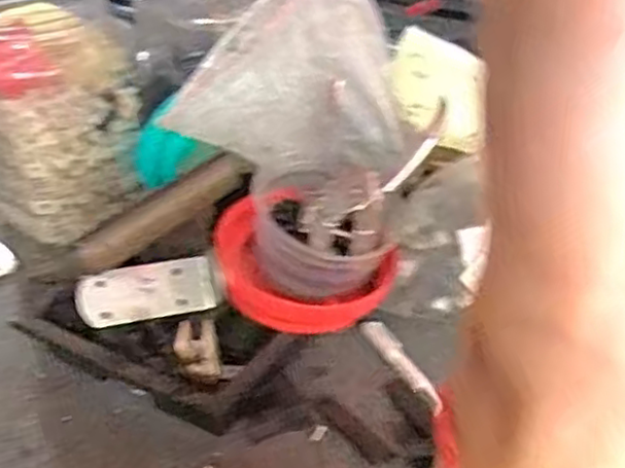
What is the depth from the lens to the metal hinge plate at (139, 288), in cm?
56.7
